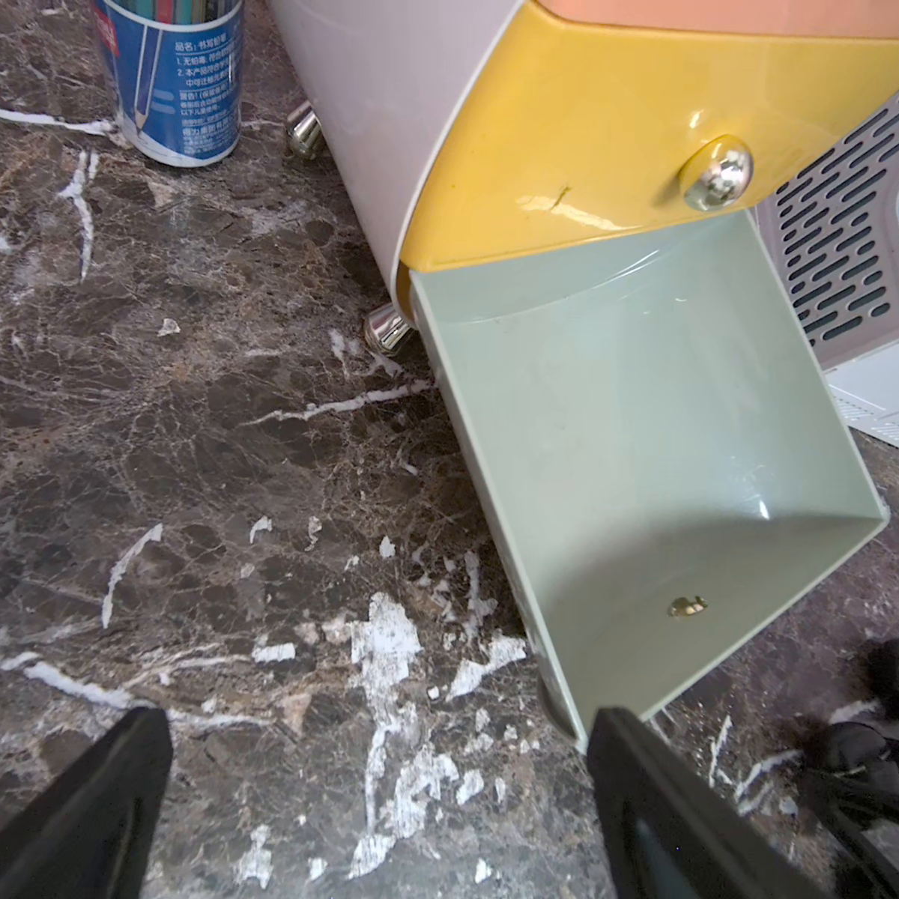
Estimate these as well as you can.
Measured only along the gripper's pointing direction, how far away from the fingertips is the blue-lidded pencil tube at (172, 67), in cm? 20.6 cm
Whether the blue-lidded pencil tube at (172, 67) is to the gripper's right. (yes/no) no
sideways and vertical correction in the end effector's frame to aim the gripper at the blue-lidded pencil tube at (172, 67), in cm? 9.0 cm left; 12.8 cm up
